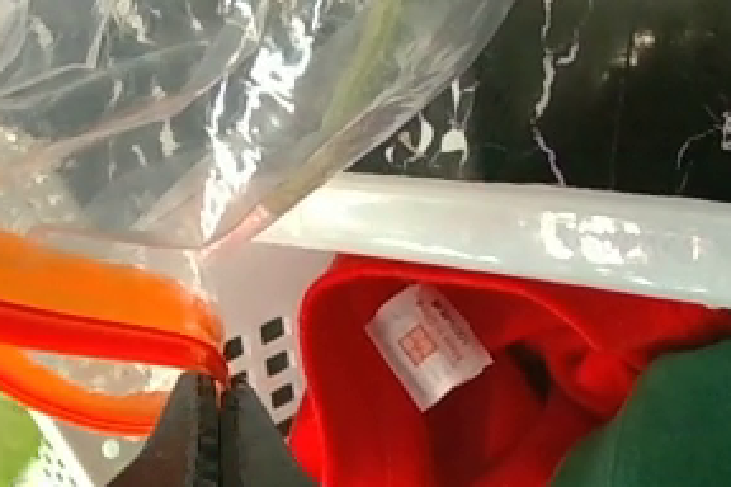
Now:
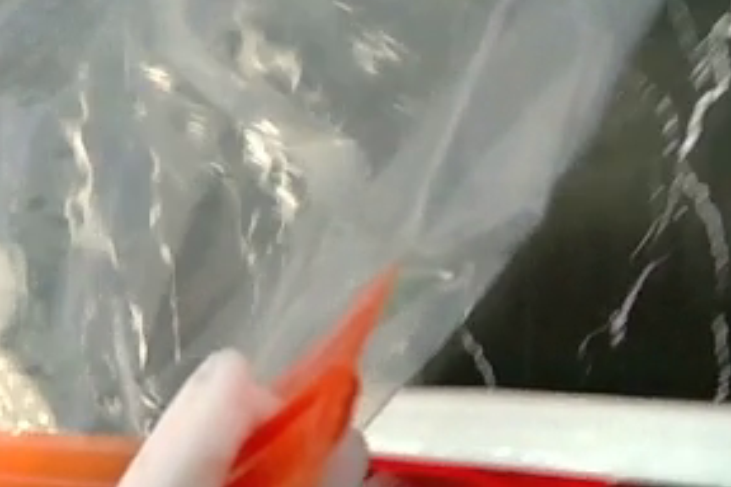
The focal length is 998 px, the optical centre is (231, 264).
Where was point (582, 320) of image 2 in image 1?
[682, 122]
